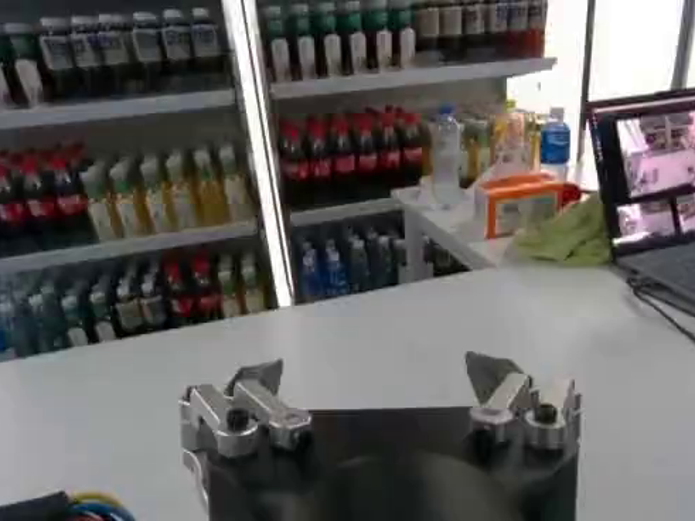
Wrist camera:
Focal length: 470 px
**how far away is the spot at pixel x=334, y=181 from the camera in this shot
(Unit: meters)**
1.411 meters

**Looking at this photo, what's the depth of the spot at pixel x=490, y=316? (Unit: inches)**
23.5 inches

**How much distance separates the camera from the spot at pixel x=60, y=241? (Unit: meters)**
1.293 meters

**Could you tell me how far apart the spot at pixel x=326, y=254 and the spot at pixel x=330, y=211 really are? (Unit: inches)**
6.3 inches

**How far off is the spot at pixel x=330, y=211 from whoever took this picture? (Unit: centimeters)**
139.3 centimeters

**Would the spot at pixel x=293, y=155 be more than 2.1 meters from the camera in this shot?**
no

